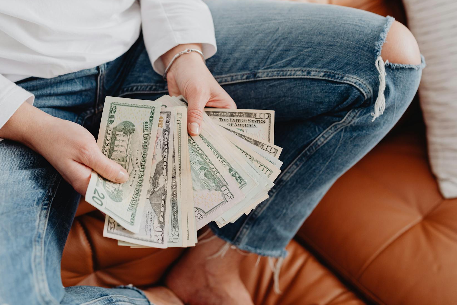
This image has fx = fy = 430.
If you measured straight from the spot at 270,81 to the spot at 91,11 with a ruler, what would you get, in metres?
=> 0.226
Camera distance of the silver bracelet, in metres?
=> 0.536
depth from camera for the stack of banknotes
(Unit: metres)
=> 0.490
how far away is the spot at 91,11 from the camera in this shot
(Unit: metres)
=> 0.493
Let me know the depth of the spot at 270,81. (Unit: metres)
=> 0.527
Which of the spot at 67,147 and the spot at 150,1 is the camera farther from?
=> spot at 150,1
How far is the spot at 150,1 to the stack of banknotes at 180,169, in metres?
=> 0.220
